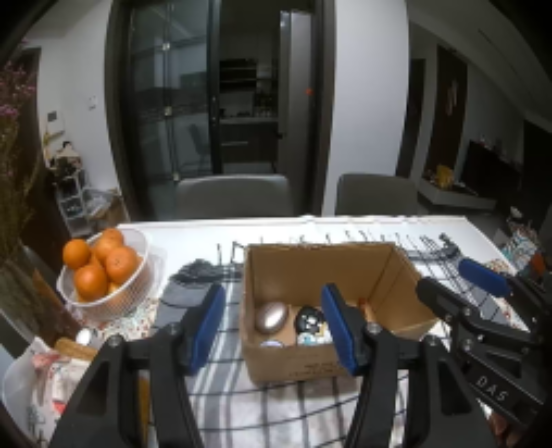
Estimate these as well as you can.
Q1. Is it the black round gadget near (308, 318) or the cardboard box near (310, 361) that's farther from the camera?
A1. the black round gadget

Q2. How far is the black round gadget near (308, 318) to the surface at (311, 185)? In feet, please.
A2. approximately 4.5 ft

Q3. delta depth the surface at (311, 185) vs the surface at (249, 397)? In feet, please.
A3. approximately 4.4 ft

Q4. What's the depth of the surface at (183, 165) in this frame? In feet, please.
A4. approximately 4.6 ft

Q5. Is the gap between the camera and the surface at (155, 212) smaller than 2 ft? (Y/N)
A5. N

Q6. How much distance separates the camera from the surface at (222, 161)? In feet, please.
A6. approximately 4.6 ft

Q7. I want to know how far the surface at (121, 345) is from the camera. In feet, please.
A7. approximately 0.2 ft

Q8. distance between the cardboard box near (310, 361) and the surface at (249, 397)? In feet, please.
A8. approximately 0.4 ft

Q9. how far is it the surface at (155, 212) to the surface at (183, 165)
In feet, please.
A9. approximately 1.7 ft

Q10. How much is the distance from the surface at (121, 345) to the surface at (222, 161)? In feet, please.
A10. approximately 4.8 ft

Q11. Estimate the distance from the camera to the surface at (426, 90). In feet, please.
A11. approximately 5.6 ft

